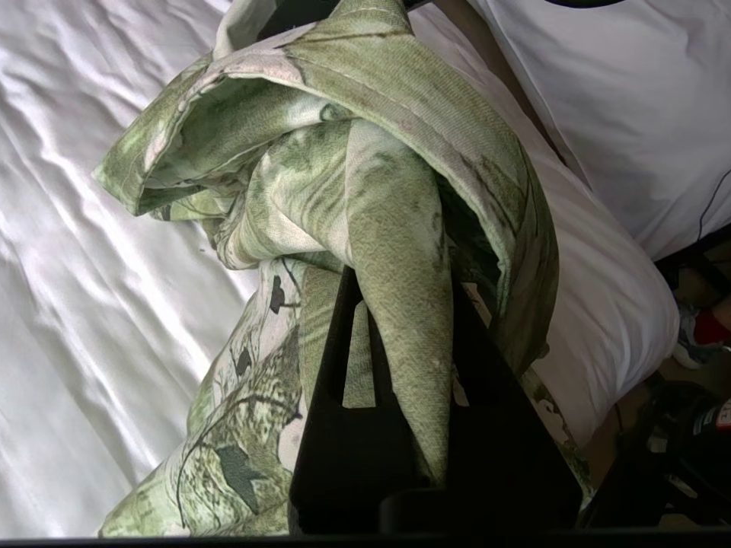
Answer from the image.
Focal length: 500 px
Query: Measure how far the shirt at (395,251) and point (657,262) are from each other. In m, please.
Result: 1.317m
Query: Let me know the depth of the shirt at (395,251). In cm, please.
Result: 8.0cm
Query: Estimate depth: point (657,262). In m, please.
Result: 1.201m
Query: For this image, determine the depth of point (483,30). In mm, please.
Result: 1103mm
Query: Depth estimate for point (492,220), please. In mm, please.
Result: 90mm
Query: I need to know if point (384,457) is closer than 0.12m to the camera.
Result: Yes
